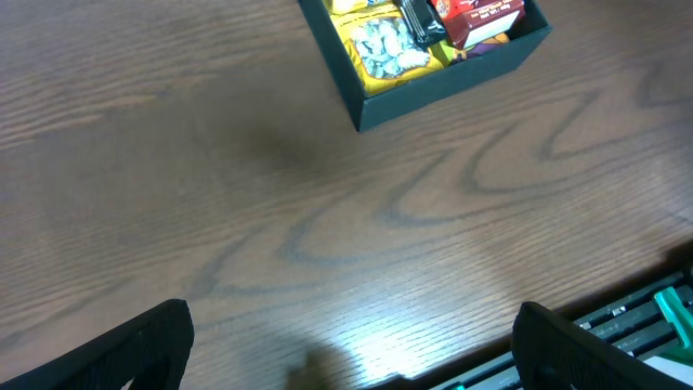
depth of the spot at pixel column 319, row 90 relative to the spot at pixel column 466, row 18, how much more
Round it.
7 centimeters farther.
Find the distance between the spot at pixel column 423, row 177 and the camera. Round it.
38 centimeters, roughly.
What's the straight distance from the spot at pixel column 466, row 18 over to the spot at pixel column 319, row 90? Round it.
~17 centimeters
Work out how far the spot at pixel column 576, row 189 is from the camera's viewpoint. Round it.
The depth is 38 centimeters.
